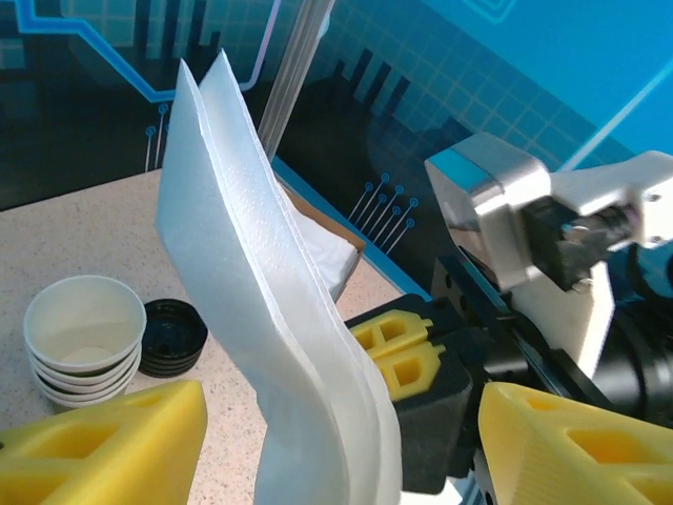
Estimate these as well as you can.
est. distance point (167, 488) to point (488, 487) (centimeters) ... 12.4
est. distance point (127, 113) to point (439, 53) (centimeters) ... 48.8
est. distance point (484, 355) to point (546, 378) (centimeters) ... 2.2
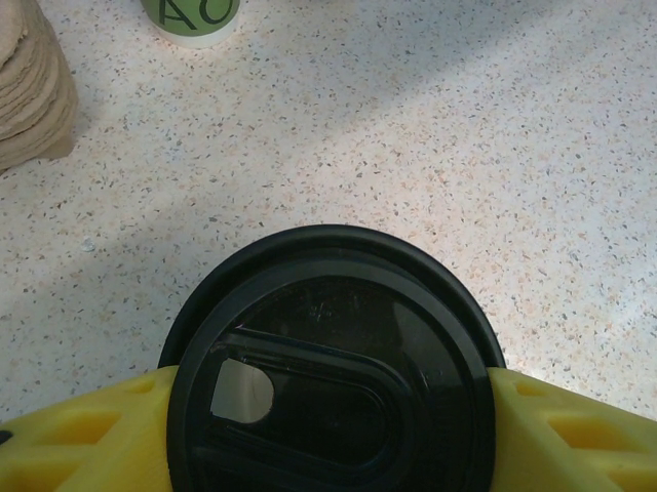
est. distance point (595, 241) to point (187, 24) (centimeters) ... 30.4
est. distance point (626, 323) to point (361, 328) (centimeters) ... 24.5
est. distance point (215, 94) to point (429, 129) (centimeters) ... 14.9
